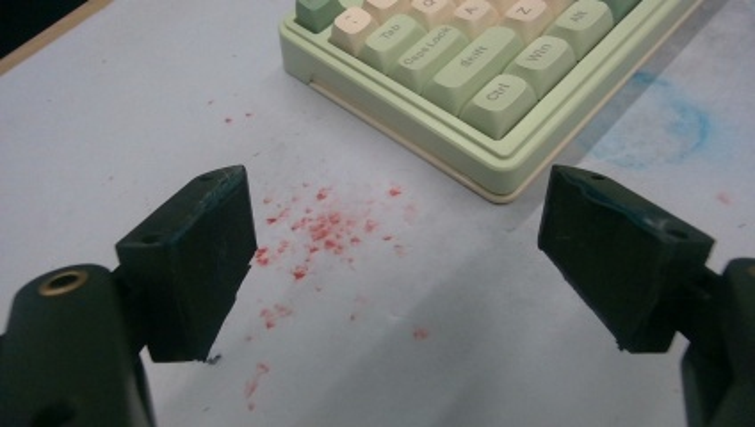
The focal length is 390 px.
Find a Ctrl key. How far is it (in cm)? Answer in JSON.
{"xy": [504, 102], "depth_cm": 13.2}
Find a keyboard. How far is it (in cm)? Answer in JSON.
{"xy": [481, 77], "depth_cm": 14.2}
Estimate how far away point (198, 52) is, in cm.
25.4
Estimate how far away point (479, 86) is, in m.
0.143
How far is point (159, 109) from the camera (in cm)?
23.1
